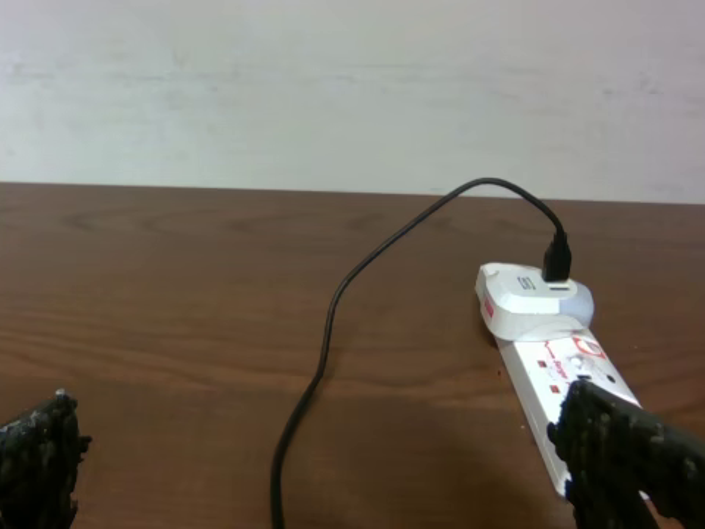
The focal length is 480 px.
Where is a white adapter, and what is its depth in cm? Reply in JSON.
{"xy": [538, 310], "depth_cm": 31.6}
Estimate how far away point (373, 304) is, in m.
0.40
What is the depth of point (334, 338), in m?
0.37
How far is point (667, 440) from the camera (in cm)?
7.1
